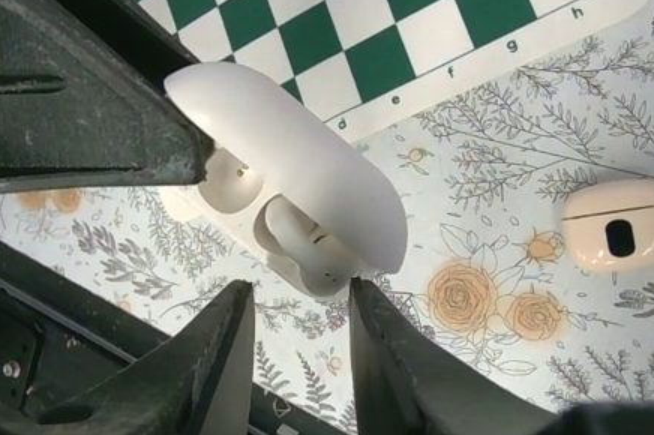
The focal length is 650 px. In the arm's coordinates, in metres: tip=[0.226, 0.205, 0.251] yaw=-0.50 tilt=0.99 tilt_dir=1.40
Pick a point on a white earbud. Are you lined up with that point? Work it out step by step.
White earbud: at (326, 260)
Going straight down, the gripper lands at: (311, 293)
Offset right in the image: about 0.006 m
Offset up in the image: about 0.008 m
Image right, in the arm's axes = (cos(yaw), sin(yaw)) = (cos(-0.50), sin(-0.50)) = (0.878, -0.479)
Image up, in the arm's axes = (-sin(yaw), cos(yaw)) = (0.479, 0.878)
Move = offset right * image right + offset up * image up = 0.006 * (0.878, -0.479) + 0.008 * (0.479, 0.878) = (0.009, 0.004) m
Goal = tip + move = (0.226, 0.205) + (0.009, 0.004) = (0.235, 0.209) m
Length of the move = sqrt(0.009^2 + 0.004^2) = 0.010 m
Lined up (within 0.02 m)? 0.010 < 0.02, so yes
